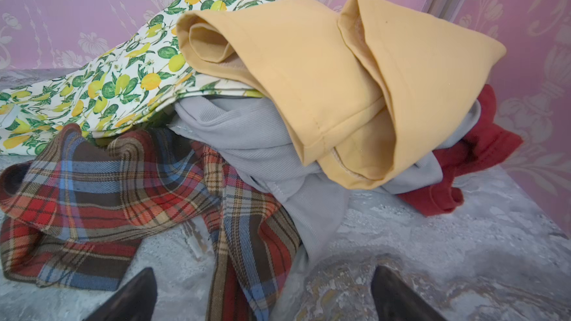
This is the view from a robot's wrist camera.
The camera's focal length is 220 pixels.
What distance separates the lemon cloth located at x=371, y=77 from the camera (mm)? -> Approximately 131 mm
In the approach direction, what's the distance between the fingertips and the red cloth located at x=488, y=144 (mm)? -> Approximately 99 mm
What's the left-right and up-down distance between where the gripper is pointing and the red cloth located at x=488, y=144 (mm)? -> Right 188 mm and up 13 mm
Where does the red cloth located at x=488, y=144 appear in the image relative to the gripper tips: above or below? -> Above
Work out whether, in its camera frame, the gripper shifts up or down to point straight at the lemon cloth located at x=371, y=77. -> Up
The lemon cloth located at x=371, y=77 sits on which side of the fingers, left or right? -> Right
